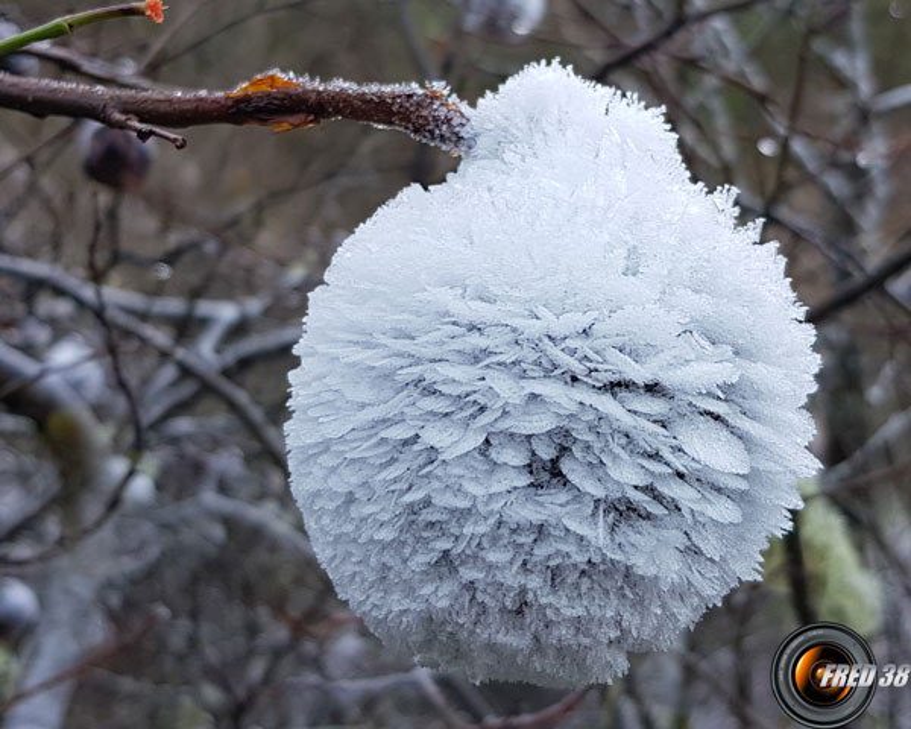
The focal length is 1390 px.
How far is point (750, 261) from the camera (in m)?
0.05
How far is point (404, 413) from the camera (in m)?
0.05
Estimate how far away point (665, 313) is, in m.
0.05
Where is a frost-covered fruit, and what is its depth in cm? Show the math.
Pixel: (551, 397)
Edge pixels: (479, 679), (624, 96)
Size in the image = sqrt((624 - 479)**2 + (679 - 96)**2) = 601 px
True size ~ 2.2 cm
Depth = focal length * true size / size in the image = 1390 * 2.2 / 601 = 5.1 cm
